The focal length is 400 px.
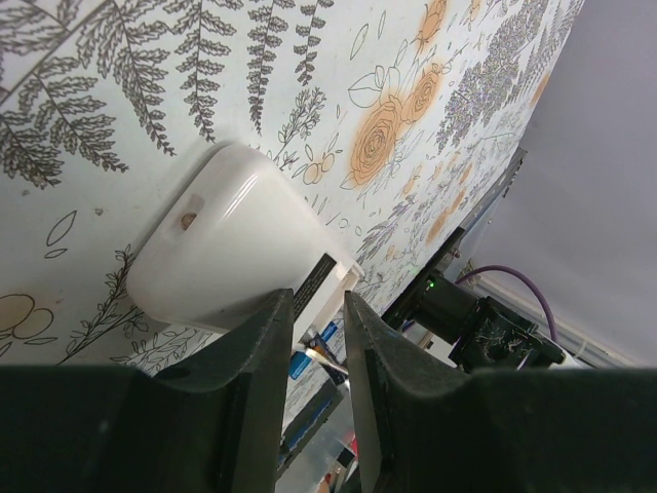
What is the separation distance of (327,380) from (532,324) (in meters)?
0.21

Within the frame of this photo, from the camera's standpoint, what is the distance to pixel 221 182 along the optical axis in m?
0.10

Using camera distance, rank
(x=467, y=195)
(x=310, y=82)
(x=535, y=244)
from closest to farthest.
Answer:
1. (x=310, y=82)
2. (x=467, y=195)
3. (x=535, y=244)

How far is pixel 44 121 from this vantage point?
7.4 cm

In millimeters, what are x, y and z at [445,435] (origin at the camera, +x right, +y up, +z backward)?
(12, -18, -38)

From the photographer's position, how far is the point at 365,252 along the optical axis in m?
0.26

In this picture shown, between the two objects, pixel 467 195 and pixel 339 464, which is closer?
pixel 467 195

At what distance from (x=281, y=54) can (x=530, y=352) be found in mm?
386

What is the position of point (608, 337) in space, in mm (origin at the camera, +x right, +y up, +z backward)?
(502, -152, -694)

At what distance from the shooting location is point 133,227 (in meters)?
0.10

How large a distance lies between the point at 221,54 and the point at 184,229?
0.04 meters

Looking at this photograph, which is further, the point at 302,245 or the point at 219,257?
the point at 302,245

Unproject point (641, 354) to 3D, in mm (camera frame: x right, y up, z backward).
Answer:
(540, -176, -670)

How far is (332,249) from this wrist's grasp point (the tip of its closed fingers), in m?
0.02

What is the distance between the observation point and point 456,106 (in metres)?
0.25

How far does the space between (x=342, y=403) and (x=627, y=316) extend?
506 mm

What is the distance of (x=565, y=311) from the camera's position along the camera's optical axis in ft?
2.37

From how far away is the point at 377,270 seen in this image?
302 mm

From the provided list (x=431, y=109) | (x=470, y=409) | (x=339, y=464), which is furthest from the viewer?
(x=339, y=464)

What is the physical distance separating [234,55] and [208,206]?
3.8cm

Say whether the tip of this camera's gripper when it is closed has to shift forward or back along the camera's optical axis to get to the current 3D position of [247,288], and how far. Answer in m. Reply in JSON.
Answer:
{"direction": "back", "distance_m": 0.020}

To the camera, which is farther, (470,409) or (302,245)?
(302,245)

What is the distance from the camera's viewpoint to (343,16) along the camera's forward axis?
124 millimetres

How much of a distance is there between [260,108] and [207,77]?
0.073 ft

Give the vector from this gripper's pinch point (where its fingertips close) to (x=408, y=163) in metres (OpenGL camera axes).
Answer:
(0.053, 0.069, -0.088)

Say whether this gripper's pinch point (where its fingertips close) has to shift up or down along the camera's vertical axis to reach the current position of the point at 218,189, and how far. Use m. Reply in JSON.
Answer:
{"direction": "up", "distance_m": 0.034}

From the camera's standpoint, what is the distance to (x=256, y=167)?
0.11 m
